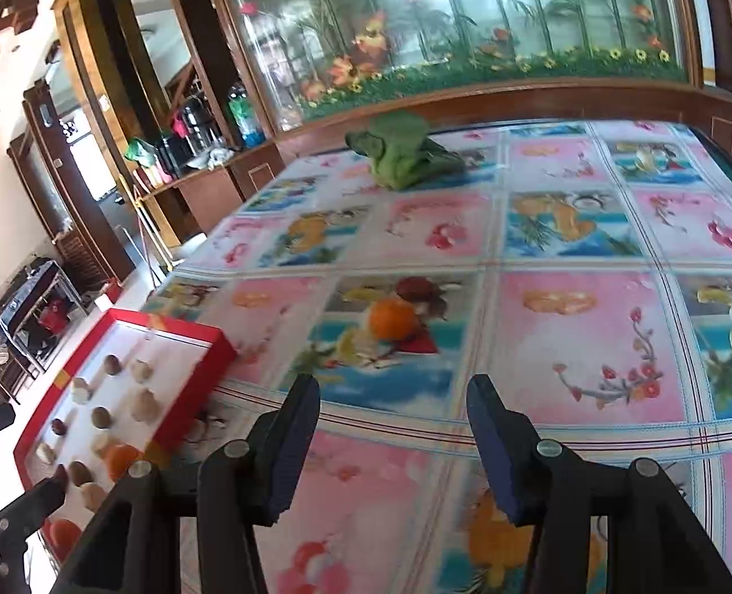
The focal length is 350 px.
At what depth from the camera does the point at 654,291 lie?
185mm

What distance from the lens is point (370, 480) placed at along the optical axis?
6.64 inches

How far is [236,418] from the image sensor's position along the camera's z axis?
0.23 meters

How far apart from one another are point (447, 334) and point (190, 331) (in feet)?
0.77

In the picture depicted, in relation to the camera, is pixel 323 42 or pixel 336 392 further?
pixel 323 42

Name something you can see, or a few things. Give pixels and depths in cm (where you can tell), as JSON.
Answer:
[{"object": "dark red fruit", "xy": [412, 286], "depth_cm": 26.2}, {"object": "painted glass panel", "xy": [454, 0]}, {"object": "leafy green vegetable", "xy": [403, 153], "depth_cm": 40.5}]

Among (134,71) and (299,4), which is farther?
(134,71)

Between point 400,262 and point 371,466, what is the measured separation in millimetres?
187

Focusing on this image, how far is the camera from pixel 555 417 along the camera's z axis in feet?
0.52

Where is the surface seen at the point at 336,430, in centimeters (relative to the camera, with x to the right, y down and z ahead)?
(-1.9, 8.1, 20.1)

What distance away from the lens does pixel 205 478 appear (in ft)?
0.21

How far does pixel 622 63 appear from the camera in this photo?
758mm

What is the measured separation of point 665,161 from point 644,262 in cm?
24.5

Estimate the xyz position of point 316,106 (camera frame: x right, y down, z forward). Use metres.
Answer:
(-0.221, -0.793, 1.294)

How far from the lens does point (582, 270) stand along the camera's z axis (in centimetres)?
22.7

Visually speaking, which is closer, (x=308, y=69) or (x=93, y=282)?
(x=308, y=69)

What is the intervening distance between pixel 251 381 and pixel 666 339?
297 millimetres

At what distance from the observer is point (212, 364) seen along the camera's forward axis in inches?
10.29
